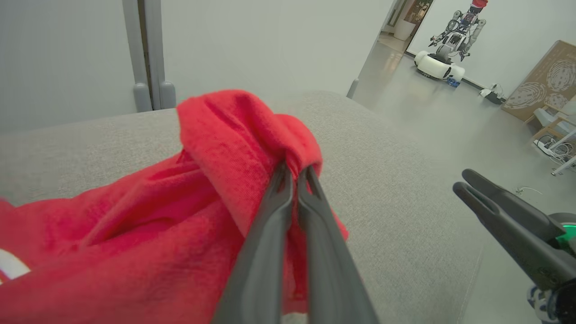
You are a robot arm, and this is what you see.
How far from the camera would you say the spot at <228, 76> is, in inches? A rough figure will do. 31
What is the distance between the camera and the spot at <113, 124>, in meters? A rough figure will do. 0.32
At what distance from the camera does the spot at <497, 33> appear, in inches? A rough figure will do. 111
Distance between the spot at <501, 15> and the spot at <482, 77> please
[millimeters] 788
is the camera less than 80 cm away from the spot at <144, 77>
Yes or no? yes
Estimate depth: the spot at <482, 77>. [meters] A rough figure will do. 3.05
